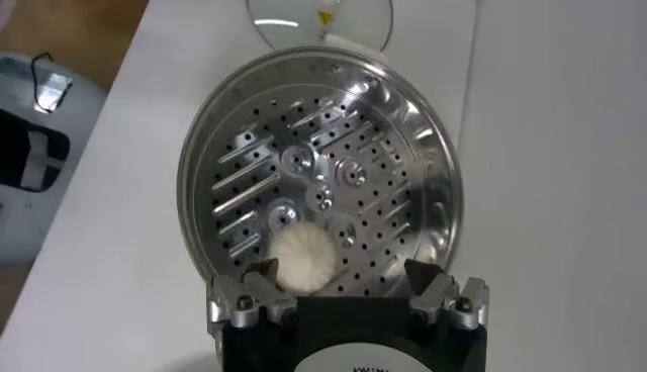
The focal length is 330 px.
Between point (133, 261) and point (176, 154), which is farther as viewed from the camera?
point (176, 154)

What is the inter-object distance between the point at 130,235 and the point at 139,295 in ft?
0.280

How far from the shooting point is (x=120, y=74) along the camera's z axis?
19.81 inches

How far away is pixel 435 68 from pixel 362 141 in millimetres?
343

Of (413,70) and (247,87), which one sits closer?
(247,87)

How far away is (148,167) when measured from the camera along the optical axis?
49.0 centimetres

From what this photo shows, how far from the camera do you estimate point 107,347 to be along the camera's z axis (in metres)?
0.436

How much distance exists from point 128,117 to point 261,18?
0.279 metres

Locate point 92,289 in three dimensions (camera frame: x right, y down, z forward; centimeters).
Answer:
(-31.8, 13.8, 44.4)

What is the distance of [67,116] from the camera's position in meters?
0.941

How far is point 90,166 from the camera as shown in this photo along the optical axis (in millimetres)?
469

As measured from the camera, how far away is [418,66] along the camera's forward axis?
652mm

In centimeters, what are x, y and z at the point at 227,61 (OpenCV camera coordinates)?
(-16.6, -21.1, 55.3)

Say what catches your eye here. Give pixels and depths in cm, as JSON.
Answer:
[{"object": "lid", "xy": [318, 20], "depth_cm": 60.5}, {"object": "baozi", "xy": [300, 260], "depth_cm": 33.4}, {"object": "steamer", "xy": [324, 172], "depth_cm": 40.6}]

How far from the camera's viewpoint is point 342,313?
15.5 centimetres

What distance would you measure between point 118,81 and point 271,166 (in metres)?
0.307

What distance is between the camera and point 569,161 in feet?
2.344

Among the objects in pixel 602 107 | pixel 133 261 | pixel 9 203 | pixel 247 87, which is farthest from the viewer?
pixel 9 203
